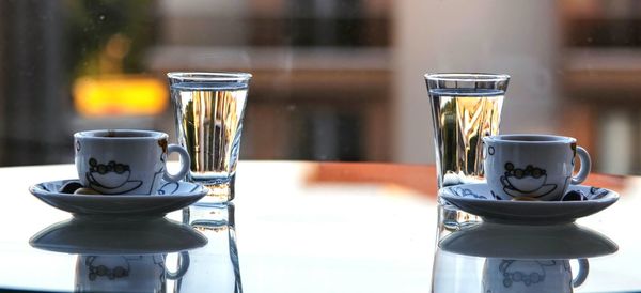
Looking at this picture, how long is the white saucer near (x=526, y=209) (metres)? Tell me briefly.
About 0.1m.
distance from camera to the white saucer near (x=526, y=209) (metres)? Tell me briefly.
1.2m.
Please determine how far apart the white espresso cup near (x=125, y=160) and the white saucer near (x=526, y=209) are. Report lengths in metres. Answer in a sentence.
They're about 0.3m apart.
